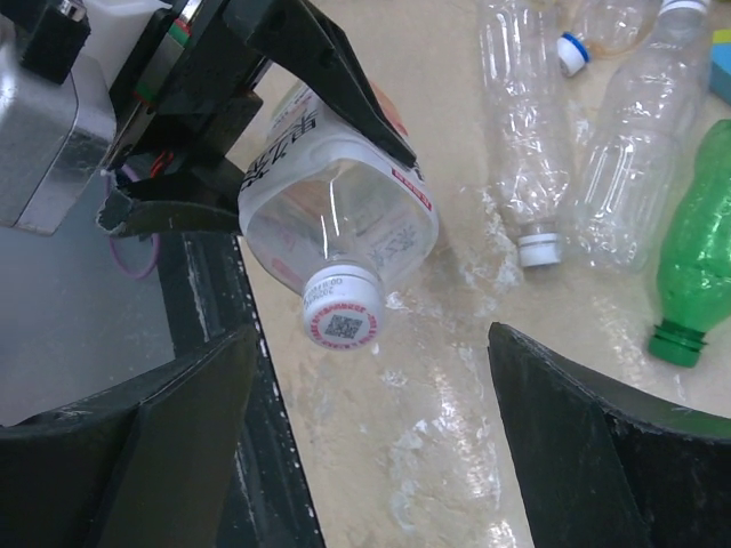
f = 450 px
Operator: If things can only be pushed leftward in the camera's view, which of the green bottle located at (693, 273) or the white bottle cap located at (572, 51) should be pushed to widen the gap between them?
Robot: the white bottle cap
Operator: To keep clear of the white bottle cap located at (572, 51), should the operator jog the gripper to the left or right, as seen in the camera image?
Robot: left
